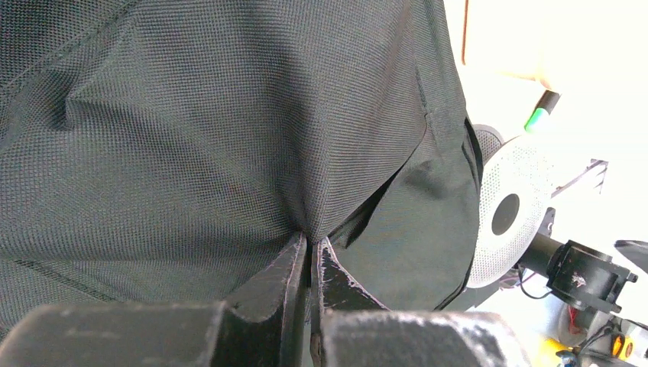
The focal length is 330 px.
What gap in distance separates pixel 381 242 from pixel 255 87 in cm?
16.4

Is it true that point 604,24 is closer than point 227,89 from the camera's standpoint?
No

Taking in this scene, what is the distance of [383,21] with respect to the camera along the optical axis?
15.2 cm

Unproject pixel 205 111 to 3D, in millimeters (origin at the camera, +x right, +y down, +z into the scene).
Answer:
(-49, -29, 131)

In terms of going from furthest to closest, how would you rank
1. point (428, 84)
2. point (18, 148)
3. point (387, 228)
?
point (387, 228)
point (428, 84)
point (18, 148)

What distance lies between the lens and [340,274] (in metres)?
0.094

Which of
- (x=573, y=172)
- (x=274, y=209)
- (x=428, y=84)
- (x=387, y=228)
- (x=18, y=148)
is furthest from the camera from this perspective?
(x=573, y=172)

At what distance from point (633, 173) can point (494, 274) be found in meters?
0.456

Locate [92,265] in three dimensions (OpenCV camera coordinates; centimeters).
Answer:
(-9.8, 3.4, 13.6)

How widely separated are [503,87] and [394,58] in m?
0.320

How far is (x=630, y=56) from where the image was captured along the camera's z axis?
0.241 m

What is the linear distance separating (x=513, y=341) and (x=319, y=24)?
5.08 inches

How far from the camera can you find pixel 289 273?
0.095 metres

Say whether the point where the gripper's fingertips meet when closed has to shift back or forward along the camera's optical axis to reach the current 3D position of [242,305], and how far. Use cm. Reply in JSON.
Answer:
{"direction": "back", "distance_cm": 7.7}

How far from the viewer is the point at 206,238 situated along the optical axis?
0.148 metres

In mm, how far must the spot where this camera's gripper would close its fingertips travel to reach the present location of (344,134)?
49

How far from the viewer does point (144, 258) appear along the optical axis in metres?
0.142

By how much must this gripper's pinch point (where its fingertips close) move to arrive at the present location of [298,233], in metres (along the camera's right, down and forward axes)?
(-0.005, -0.004, -0.009)

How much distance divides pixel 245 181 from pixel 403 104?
0.104 metres

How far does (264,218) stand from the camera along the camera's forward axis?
0.506ft

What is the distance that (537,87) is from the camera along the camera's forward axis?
46.3cm

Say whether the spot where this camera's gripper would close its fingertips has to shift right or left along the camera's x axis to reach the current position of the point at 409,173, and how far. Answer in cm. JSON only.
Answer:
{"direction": "right", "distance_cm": 6.6}

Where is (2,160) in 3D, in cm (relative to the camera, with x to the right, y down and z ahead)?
(-11.0, -0.8, 11.0)

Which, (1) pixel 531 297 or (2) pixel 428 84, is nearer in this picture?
(2) pixel 428 84

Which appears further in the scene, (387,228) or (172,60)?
(387,228)

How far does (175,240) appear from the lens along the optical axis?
0.467ft

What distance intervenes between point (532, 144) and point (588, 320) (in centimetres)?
51.4
